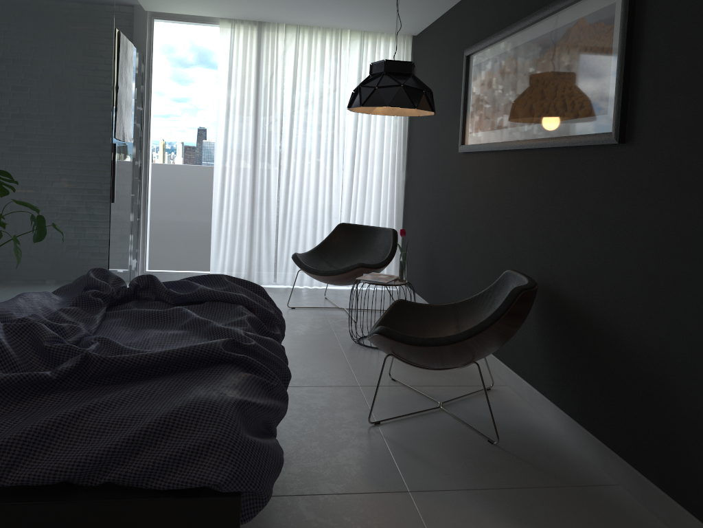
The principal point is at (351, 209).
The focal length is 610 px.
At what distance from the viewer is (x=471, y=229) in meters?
4.12

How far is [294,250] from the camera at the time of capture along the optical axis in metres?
5.84

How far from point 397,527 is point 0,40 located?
163 inches

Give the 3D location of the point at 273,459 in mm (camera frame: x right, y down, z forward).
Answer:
(-217, 693, 1685)

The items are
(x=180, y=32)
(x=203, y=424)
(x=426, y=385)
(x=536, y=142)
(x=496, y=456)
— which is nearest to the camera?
(x=203, y=424)

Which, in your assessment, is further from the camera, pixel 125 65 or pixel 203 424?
pixel 125 65

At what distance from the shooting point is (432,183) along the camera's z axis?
506 centimetres

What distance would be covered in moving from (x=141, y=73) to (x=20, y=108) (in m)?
1.30

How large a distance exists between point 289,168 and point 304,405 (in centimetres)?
308

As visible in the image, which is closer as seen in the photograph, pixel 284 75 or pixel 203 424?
pixel 203 424

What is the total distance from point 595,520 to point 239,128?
4433mm

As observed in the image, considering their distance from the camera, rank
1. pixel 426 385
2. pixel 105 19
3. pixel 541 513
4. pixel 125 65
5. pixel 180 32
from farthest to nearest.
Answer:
pixel 180 32 → pixel 125 65 → pixel 105 19 → pixel 426 385 → pixel 541 513

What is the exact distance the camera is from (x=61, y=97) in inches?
172

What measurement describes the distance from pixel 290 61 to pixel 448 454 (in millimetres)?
4119

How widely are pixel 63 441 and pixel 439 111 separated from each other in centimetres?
396

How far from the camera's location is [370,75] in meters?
4.05

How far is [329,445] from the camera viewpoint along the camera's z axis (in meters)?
2.58

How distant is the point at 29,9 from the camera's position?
4.30 metres

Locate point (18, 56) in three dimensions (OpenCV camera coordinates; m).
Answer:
(-2.36, -1.09, 4.31)

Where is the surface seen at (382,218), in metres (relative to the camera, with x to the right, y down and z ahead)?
(0.30, 0.09, 6.00)

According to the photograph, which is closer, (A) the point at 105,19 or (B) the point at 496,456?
(B) the point at 496,456

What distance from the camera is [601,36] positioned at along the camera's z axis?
104 inches

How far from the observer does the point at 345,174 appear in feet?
19.3
